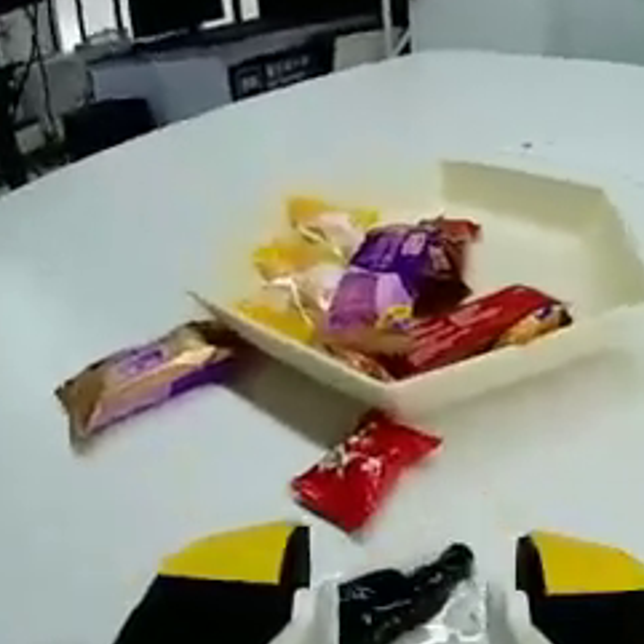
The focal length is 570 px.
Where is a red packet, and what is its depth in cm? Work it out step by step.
Location: (364, 468)
Edge pixels: (342, 443), (389, 491)
Span in pixels = sqrt((389 - 342)^2 + (491 - 443)^2) = 67 px
Real span ≈ 2.2 cm
Depth = focal length * real span / span in pixels = 570 * 2.2 / 67 = 18.7 cm
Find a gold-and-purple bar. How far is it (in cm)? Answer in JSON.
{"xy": [142, 380], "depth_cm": 21.2}
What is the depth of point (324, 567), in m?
0.153
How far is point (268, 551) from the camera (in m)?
0.089
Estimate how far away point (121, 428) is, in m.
0.207
